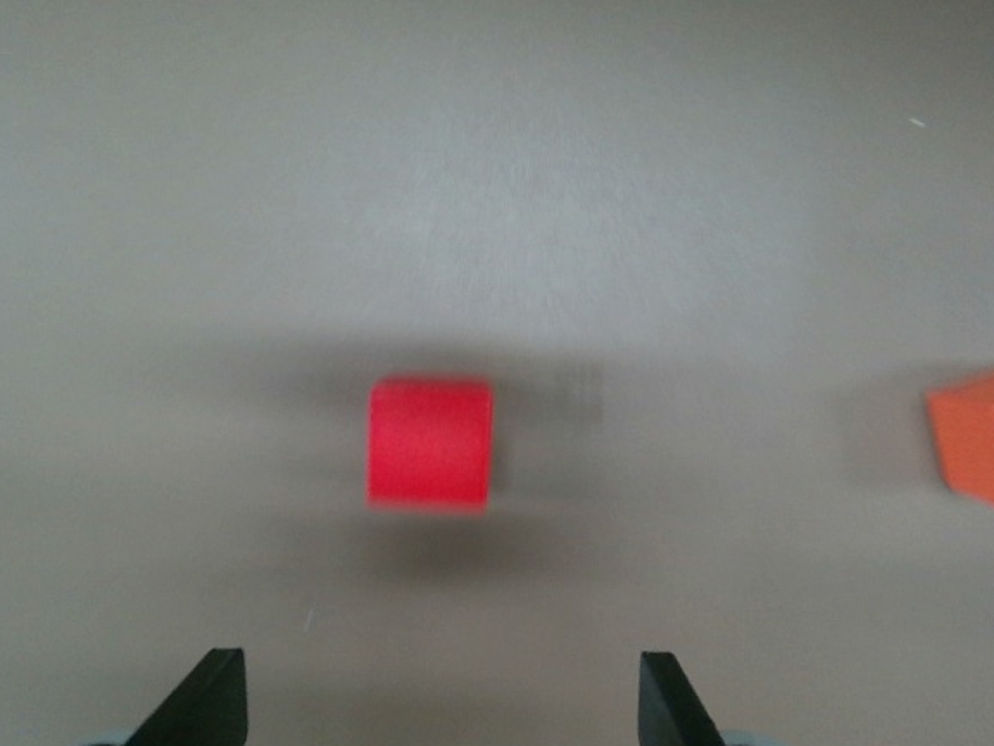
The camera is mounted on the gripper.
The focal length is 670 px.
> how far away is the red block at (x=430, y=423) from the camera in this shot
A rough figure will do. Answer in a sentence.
From the lens, the red block at (x=430, y=423) is about 27 centimeters away.
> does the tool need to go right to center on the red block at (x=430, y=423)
no
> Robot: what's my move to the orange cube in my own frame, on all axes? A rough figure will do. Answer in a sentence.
The TCP reaches the orange cube after a tool-frame translation of 22 centimeters right, 5 centimeters up and 12 centimeters forward.
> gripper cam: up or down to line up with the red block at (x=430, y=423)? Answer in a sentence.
The gripper, to aim squarely at the red block at (x=430, y=423), must move in the image up.
